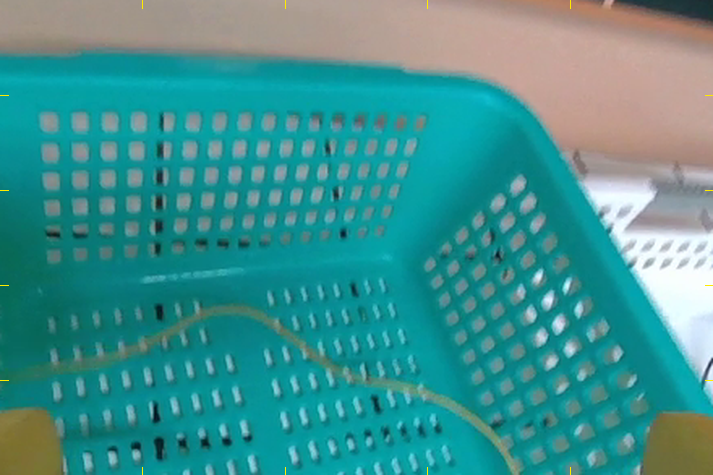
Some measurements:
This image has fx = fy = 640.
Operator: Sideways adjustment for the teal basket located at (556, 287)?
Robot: Right: 0.088 m.
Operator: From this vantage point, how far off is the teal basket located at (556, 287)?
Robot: About 0.270 m.
